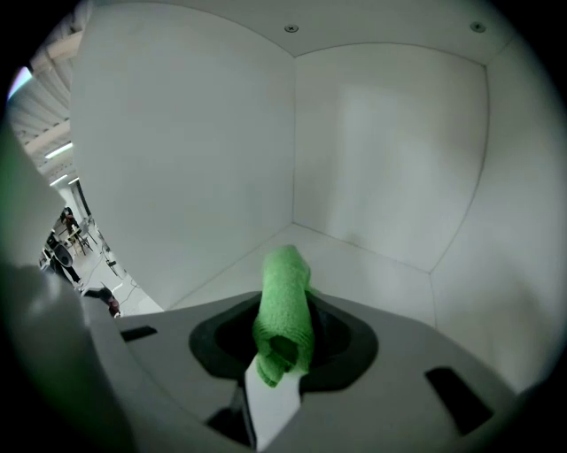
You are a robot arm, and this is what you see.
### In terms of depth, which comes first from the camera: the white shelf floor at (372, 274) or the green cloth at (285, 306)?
green cloth

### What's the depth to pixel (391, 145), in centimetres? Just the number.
12.1

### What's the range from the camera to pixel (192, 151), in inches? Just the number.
3.6

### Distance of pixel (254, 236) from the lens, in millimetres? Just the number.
192

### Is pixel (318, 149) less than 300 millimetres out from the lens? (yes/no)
yes

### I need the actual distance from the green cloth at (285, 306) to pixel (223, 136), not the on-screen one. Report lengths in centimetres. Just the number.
14.9

